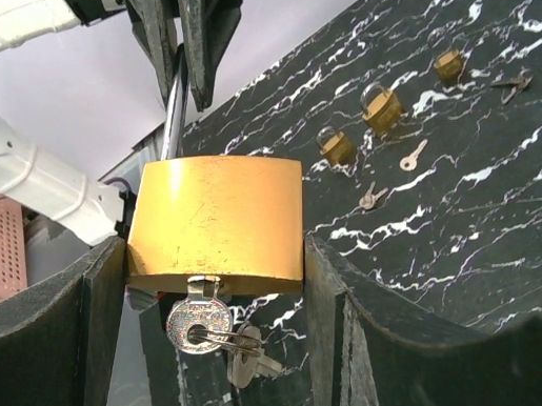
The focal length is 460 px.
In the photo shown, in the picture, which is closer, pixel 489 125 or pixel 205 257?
pixel 205 257

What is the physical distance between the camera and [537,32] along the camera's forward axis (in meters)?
0.526

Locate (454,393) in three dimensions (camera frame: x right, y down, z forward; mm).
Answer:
(20, 21, 52)

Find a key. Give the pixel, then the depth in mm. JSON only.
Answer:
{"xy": [191, 325], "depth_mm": 131}

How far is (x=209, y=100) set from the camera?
19.9cm

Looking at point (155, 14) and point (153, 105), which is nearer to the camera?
point (155, 14)

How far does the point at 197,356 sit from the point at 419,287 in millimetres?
285

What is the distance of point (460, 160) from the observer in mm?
505

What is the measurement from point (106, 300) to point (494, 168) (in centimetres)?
46.1

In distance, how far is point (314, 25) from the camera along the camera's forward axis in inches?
29.56

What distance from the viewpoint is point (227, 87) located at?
807 millimetres

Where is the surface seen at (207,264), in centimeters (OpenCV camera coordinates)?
(-1.8, 1.8, 13.1)

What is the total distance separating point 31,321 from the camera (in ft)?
0.247

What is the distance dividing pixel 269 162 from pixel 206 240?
34 mm

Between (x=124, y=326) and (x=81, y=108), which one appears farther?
(x=81, y=108)

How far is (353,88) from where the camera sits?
641 mm

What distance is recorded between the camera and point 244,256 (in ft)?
0.435

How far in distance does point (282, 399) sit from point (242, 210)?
1.349ft
